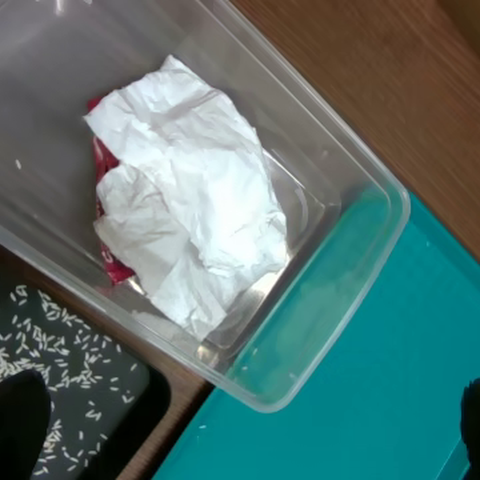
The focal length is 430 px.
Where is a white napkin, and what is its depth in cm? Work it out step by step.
Position in the image: (192, 224)
Edge pixels: (108, 96), (255, 281)
Apparent size = sqrt((255 - 108)^2 + (281 - 96)^2) = 236 px
Real size ≈ 17.7 cm
Distance from the camera = focal length * real size / apparent size = 430 * 17.7 / 236 = 32.2 cm
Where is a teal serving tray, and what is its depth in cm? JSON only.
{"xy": [438, 331], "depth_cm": 45.9}
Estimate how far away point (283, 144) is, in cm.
37.4
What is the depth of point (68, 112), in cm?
31.8
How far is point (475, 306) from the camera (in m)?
0.476
